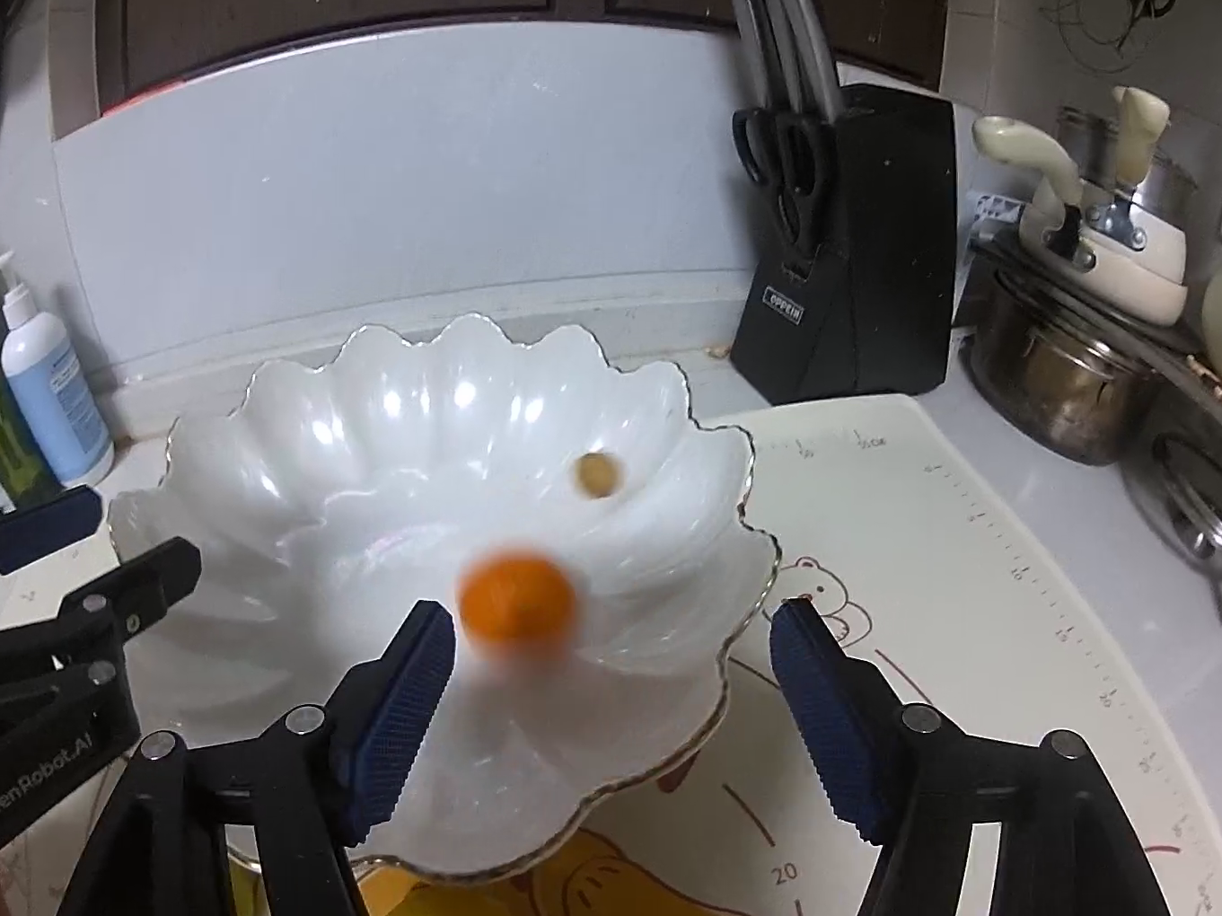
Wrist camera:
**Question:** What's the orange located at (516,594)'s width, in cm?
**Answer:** Something like 5.3 cm.

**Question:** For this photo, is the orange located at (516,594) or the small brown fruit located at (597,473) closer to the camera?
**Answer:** The orange is the nearer one.

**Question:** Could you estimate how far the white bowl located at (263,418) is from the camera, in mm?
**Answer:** I'd estimate 261 mm.

